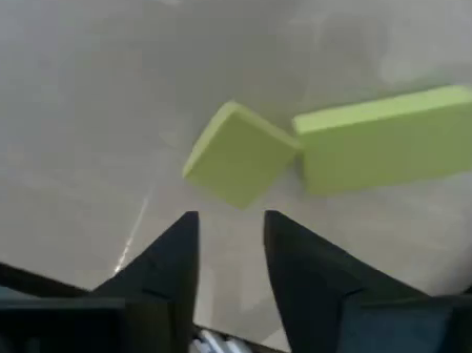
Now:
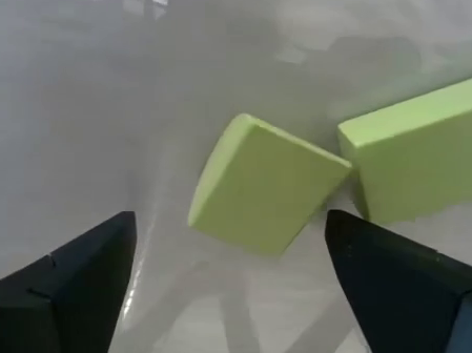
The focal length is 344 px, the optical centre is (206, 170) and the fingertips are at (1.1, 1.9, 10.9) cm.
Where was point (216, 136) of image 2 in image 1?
[211, 112]
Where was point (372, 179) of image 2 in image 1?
[312, 160]
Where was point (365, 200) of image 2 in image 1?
[305, 175]
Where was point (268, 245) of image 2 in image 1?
[238, 200]
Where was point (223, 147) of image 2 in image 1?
[212, 125]
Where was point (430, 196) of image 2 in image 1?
[355, 178]
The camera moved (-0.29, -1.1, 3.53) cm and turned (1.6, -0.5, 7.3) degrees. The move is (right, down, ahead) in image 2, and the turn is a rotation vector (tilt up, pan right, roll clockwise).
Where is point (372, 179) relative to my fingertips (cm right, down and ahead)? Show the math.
In image 1: (312, 160)
Lens distortion: small
With the camera's turn undone = (312, 160) rotated by (-1.6, 0.5, -7.3) degrees = (314, 156)
Parallax in x = 314 − 372 = -58 px
Pixels from centre = 314 − 206 = 108 px
Depth = (focal length × move right − pixels from centre × move ahead) ÷ parallax = (344 × (-0.29) − 108 × 3.53) ÷ (-58) = (-99.76 − 381.24) ÷ (-58) = -481 ÷ (-58) = 8.3 cm
Right of the camera = (x − centre x) × depth ÷ focal length = (372 − 206) × 8.3 ÷ 344 = 4.0 cm
Down from the camera = (y − centre y) × depth ÷ focal length = (179 − 170) × 8.3 ÷ 344 = 0.2 cm
From the fingertips = (right, down, depth) − fingertips = (4.0, 0.2, 8.3) − (1.1, 1.9, 10.9) = (2.9, -1.7, -2.6) cm
If I closed now, would that point be between the fingertips? no
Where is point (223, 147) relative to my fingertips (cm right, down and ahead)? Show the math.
In image 1: (212, 125)
Lens distortion: small
With the camera's turn undone = (212, 125) rotated by (-1.6, 0.5, -7.3) degrees = (210, 134)
Parallax in x = 210 − 223 = -13 px
Pixels from centre = 210 − 206 = 4 px
Depth = (focal length × move right − pixels from centre × move ahead) ÷ parallax = (344 × (-0.29) − 4 × 3.53) ÷ (-13) = (-99.76 − 14.12) ÷ (-13) = -113.88 ÷ (-13) = 8.8 cm
Right of the camera = (x − centre x) × depth ÷ focal length = (223 − 206) × 8.8 ÷ 344 = 0.4 cm
Down from the camera = (y − centre y) × depth ÷ focal length = (147 − 170) × 8.8 ÷ 344 = -0.6 cm
From the fingertips = (right, down, depth) − fingertips = (0.4, -0.6, 8.8) − (1.1, 1.9, 10.9) = (-0.7, -2.5, -2.1) cm
If I closed now, would that point be between the fingertips? no
